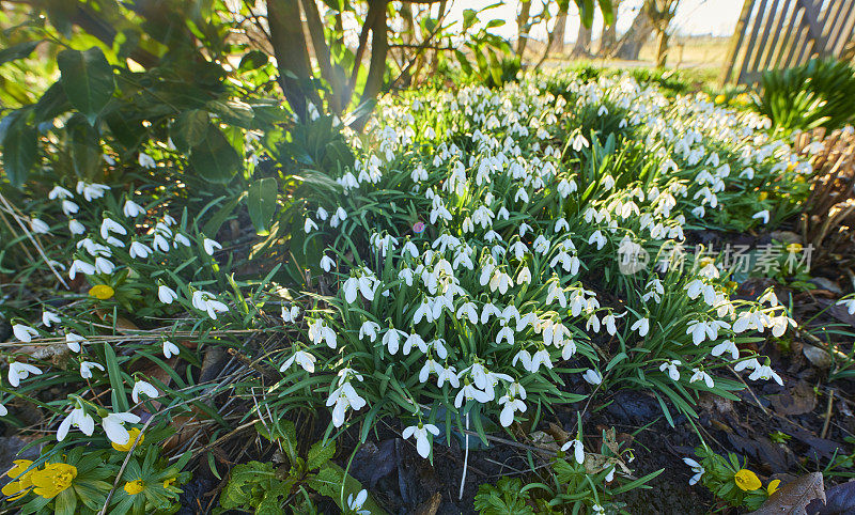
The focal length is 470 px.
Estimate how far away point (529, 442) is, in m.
0.71
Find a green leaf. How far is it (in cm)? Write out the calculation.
Location: (87, 80)
Edges: (76, 50), (94, 122)
Size in the image = sqrt((94 - 76)**2 + (122 - 50)**2) = 74 px
Real size ~ 10.5 cm
Depth = focal length * real size / size in the image = 470 * 10.5 / 74 = 66.7 cm
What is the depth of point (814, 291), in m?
1.03
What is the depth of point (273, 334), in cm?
83.2
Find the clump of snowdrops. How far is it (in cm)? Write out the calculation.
Location: (529, 256)
Edges: (290, 321), (803, 167)
Size in the image = sqrt((803 - 290)**2 + (321 - 167)**2) = 536 px
Real size ~ 99.7 cm
Depth = focal length * real size / size in the image = 470 * 99.7 / 536 = 87.4 cm
